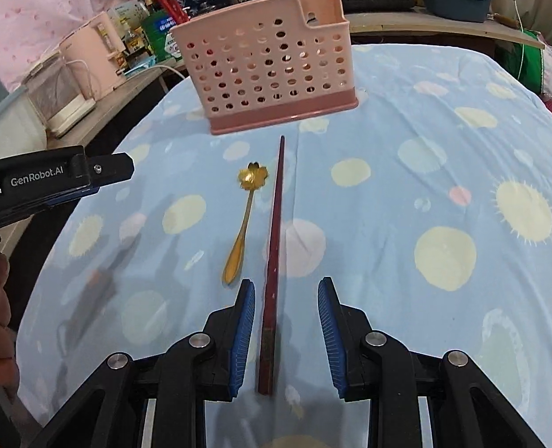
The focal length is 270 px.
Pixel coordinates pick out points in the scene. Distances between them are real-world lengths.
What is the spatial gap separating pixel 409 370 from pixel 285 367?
9.8 cm

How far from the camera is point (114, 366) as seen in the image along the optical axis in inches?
2.44

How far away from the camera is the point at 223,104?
0.969 feet

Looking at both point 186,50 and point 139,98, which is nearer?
point 186,50

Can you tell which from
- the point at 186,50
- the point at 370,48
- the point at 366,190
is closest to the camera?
the point at 366,190

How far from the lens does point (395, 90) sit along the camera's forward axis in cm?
30.2

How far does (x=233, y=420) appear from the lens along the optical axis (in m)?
0.129

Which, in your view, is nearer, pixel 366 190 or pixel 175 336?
pixel 175 336

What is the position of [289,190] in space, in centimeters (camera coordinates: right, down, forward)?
(1.2, -2.9, 23.3)

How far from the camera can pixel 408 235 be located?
17.6 cm

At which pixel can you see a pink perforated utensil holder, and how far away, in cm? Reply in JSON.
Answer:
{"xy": [270, 63], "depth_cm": 25.9}

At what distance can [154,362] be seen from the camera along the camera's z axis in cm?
7.3

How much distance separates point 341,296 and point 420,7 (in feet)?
3.287

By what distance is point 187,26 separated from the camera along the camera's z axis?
0.218 meters

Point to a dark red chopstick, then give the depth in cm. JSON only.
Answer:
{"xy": [272, 258], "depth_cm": 19.3}

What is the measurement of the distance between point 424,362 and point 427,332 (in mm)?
80

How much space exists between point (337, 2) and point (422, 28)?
1.352 feet

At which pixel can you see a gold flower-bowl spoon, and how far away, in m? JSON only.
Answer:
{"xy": [246, 214], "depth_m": 0.228}

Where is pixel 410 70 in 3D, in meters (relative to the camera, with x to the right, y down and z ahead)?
(0.204, -0.235, 0.337)

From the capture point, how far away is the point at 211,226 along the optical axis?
230 mm

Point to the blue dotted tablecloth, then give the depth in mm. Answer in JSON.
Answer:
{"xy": [439, 187], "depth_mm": 192}
